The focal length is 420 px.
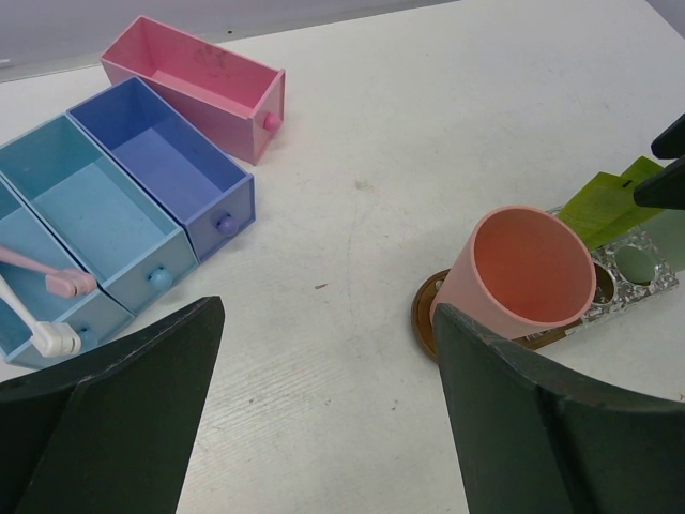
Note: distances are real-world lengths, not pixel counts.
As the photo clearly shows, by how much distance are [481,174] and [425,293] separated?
18.9cm

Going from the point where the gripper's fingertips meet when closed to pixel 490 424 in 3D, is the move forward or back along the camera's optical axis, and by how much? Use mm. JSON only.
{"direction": "back", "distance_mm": 58}

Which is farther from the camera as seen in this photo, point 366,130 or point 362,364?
point 366,130

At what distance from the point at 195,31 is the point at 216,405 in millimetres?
480

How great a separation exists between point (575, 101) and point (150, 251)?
573mm

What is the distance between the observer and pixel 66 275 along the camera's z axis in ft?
0.985

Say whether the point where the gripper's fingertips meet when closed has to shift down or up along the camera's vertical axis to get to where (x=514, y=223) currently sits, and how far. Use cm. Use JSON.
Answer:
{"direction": "up", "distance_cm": 4.5}

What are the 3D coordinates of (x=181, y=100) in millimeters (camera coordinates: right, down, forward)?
(-155, -158, 408)

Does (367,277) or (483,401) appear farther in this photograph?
(367,277)

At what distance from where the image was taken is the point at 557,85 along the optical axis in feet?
1.912

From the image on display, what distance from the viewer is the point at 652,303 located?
453mm

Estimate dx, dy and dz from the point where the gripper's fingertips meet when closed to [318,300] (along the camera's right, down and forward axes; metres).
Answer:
(-0.016, 0.020, 0.260)

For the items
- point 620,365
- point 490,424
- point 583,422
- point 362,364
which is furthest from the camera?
point 620,365

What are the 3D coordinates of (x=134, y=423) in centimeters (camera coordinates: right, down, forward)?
(-4.4, 3.4, 8.9)

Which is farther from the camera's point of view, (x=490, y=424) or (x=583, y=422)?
(x=490, y=424)

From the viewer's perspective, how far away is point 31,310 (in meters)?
0.364

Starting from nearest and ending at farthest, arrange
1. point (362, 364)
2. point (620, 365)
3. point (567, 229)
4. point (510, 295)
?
1. point (567, 229)
2. point (510, 295)
3. point (362, 364)
4. point (620, 365)

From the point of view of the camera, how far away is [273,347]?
1.263ft

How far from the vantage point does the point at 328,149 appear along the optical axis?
0.486 m

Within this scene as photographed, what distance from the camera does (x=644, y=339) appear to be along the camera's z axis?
0.434 m

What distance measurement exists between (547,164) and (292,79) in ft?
1.096

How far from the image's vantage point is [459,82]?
0.559m

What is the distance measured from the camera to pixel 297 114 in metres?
0.502

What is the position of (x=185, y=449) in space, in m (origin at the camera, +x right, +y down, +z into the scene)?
(-0.044, 0.053, 0.118)

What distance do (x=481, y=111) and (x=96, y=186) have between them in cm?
46.1

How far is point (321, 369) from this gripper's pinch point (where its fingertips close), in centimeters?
24.7

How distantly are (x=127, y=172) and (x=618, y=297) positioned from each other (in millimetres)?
415
